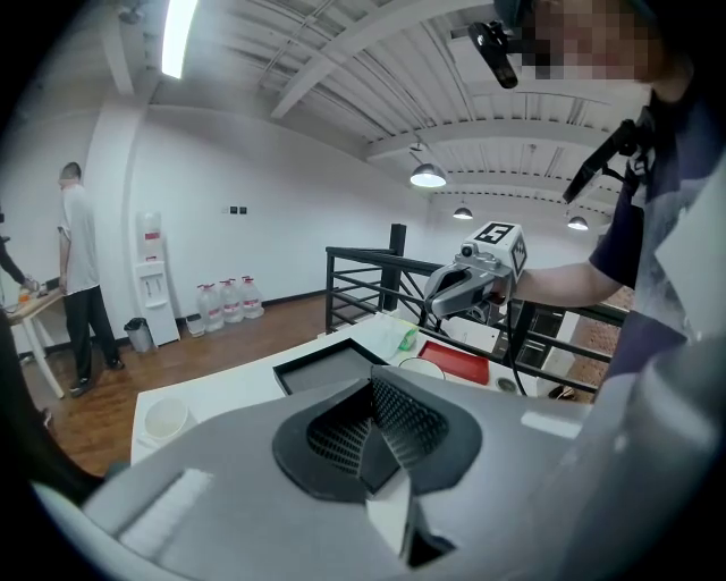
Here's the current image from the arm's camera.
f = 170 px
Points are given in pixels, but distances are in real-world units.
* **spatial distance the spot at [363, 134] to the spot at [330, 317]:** 289 centimeters.
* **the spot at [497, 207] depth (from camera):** 338 centimeters.
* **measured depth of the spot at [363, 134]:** 225 centimeters.
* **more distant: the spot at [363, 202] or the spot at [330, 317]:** The spot at [363, 202].
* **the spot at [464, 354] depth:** 45 centimeters.
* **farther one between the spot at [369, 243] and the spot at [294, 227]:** The spot at [369, 243].
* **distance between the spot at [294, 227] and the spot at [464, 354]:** 234 centimeters.
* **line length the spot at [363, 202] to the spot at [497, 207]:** 329 centimeters.
